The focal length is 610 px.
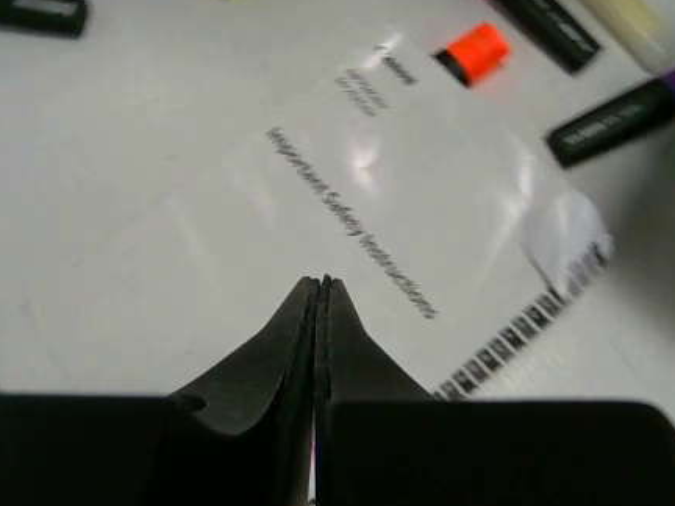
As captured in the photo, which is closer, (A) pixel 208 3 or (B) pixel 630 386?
(B) pixel 630 386

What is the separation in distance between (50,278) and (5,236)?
3.7cm

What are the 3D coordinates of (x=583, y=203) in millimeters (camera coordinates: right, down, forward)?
(121, -24, 297)

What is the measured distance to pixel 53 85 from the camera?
358 millimetres

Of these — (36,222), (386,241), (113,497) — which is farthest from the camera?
(36,222)

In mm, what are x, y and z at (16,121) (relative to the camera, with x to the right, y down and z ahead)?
(-187, -77, 353)

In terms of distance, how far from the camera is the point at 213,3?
371 mm

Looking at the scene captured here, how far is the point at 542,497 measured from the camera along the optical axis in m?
0.031

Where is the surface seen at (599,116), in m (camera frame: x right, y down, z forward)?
(0.150, -0.078, 0.343)

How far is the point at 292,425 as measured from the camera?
40 mm

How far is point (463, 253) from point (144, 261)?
167 mm

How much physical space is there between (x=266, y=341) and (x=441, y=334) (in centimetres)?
20.8

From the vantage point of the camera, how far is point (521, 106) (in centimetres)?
35.7

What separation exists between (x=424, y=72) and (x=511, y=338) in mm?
152

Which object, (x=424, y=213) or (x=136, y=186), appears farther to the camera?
(x=136, y=186)

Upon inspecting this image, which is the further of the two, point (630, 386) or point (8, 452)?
point (630, 386)

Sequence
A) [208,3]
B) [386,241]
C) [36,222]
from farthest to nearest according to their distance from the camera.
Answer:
[208,3] > [36,222] > [386,241]

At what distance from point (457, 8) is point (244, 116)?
14.8cm

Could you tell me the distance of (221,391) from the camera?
0.268 feet

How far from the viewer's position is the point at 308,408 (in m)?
0.075

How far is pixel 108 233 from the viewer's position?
33.8 centimetres

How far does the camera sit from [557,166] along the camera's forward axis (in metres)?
0.348

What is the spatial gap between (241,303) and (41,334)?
0.107 m
